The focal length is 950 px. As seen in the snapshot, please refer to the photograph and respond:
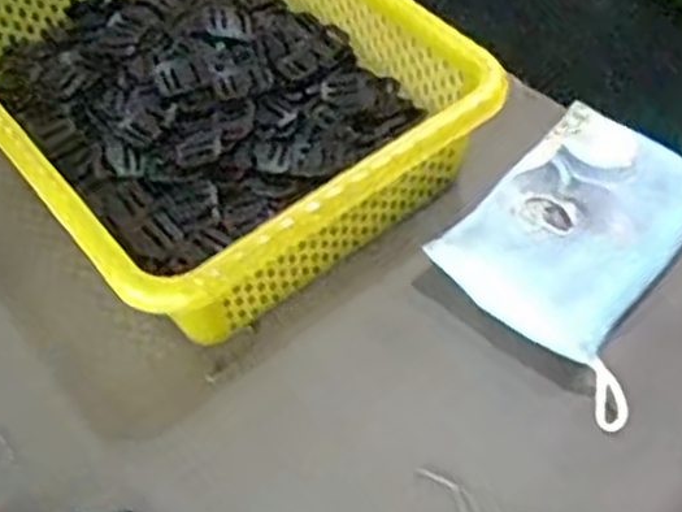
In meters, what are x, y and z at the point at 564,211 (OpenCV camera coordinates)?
(0.134, -0.027, 0.564)

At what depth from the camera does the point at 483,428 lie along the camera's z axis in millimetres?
517

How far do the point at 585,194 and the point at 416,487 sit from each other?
0.205 meters

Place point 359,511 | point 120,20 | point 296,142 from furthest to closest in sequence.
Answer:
point 120,20 → point 296,142 → point 359,511

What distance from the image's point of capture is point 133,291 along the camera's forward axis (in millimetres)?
486

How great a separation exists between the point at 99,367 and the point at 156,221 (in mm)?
94

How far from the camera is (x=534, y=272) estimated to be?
1.774 feet

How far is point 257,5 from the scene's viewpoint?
70.8 centimetres

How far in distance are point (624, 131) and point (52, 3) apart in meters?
0.433

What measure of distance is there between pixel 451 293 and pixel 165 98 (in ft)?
0.794

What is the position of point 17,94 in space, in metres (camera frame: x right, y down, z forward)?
(-0.226, -0.114, 0.681)

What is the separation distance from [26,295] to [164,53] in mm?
190

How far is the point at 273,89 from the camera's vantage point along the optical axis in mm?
650

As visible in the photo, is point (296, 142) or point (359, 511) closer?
point (359, 511)

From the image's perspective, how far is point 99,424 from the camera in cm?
54.9

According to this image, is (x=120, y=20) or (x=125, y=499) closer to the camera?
(x=125, y=499)

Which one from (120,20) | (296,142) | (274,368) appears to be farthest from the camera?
(120,20)

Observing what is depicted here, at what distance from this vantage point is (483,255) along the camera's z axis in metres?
0.553

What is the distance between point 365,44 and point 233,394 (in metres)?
0.264

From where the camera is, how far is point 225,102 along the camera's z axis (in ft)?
2.124

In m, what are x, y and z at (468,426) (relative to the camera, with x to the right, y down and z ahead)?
(0.070, 0.093, 0.519)

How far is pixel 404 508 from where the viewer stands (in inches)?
19.71

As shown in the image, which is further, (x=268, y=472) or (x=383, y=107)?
(x=383, y=107)
